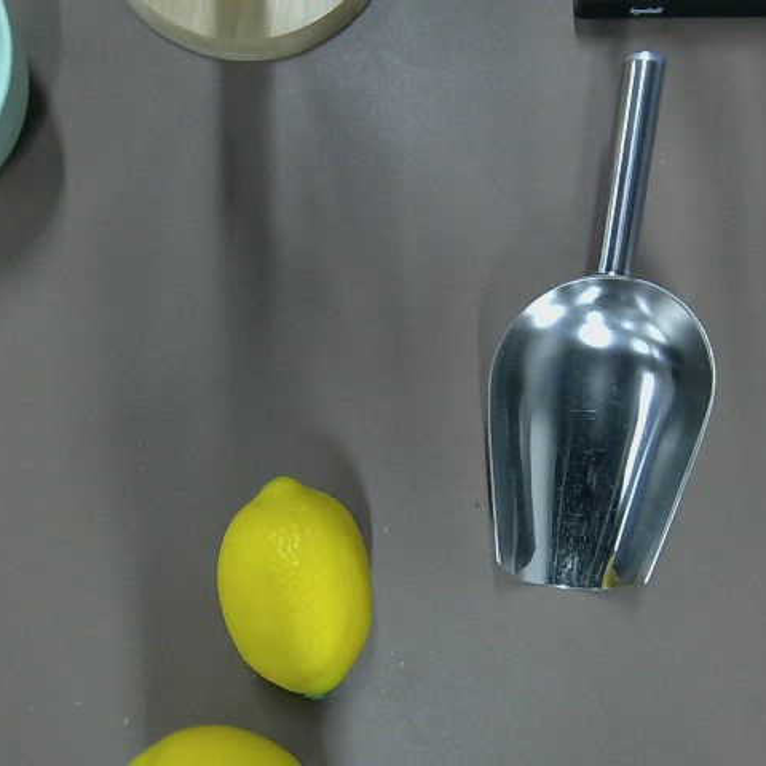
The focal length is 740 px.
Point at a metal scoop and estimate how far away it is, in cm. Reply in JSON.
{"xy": [604, 371], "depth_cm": 32.3}
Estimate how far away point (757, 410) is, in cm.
35.6
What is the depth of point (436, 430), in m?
0.356
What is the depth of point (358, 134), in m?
0.362
